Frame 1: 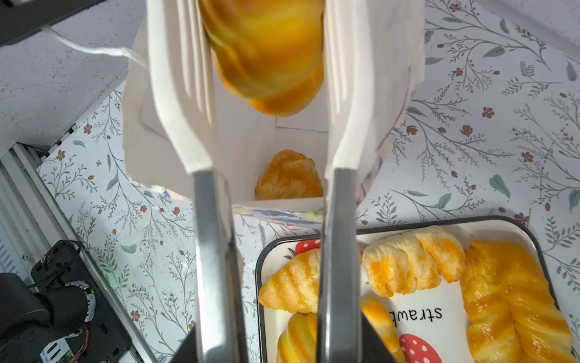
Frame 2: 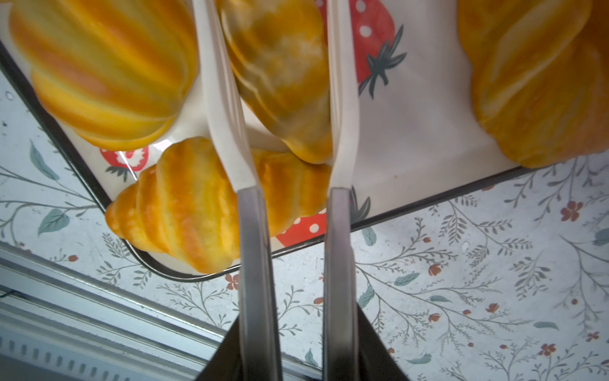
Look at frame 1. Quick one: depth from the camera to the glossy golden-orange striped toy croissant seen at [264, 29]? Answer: 9 centimetres.
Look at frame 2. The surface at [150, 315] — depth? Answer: 20 centimetres.
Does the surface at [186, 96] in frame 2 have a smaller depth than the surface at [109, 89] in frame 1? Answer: Yes.
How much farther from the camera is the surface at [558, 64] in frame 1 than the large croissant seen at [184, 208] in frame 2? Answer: 26 centimetres.
